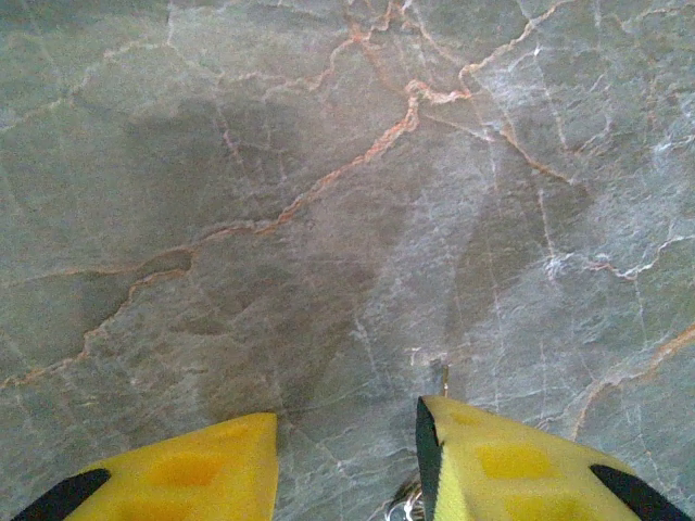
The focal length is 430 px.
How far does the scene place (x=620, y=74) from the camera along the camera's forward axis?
3.82 inches

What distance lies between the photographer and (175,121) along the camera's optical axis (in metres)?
0.07

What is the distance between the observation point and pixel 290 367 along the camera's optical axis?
0.09 meters

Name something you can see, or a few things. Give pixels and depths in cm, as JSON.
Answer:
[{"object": "key", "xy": [443, 380], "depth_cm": 10.3}]

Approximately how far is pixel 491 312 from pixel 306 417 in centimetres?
5.0

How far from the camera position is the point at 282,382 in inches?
3.63

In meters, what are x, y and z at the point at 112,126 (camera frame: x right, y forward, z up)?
(-0.039, 0.073, 0.023)

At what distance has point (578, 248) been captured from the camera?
4.13 inches

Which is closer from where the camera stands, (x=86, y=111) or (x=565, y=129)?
(x=86, y=111)

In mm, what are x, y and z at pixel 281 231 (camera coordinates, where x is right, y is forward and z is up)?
(-12, 85, 6)

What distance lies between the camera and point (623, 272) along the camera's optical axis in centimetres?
11.1

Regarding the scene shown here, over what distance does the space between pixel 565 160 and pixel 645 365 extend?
68 mm

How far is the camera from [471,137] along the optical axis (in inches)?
3.57

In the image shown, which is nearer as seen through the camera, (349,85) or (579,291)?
(349,85)

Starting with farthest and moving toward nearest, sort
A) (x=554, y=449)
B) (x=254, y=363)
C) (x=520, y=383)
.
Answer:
1. (x=520, y=383)
2. (x=254, y=363)
3. (x=554, y=449)

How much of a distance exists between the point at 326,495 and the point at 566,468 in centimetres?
6.0

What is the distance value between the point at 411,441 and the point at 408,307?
1.39 inches

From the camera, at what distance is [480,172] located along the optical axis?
0.09 metres
